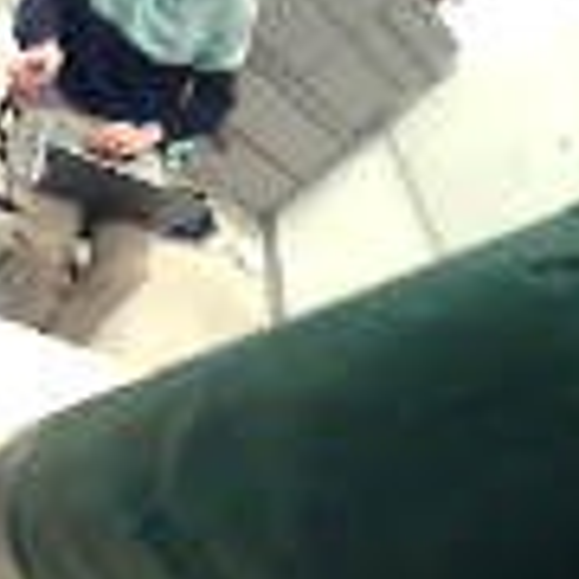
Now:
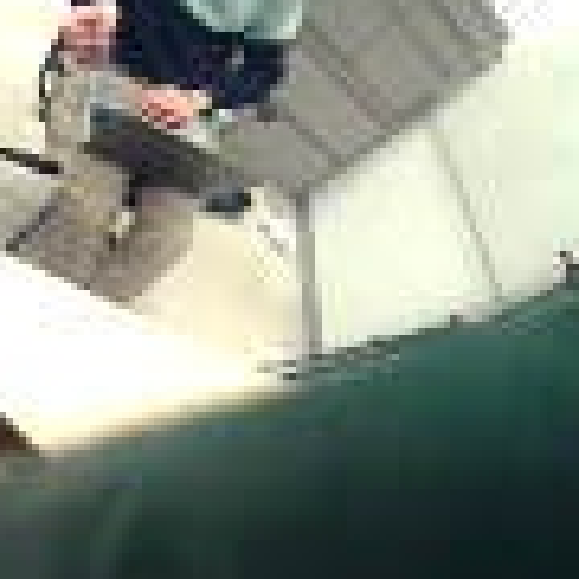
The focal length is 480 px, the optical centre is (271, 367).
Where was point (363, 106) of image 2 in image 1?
[320, 124]
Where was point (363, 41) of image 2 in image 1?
[315, 60]
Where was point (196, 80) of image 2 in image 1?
[146, 114]
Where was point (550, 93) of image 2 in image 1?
[501, 99]
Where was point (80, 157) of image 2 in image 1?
[36, 197]
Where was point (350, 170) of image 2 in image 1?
[312, 187]
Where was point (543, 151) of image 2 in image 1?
[497, 157]
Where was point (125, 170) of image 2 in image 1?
[81, 207]
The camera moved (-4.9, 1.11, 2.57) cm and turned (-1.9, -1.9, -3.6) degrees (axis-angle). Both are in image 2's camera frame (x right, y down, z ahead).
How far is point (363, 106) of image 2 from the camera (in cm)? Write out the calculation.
Same point in image 1: (320, 124)
Lens distortion: too large to triangulate
Estimated depth: about 208.5 cm
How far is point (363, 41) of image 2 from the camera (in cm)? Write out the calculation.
Same point in image 1: (315, 60)
Lens distortion: too large to triangulate
Estimated depth: about 180.0 cm
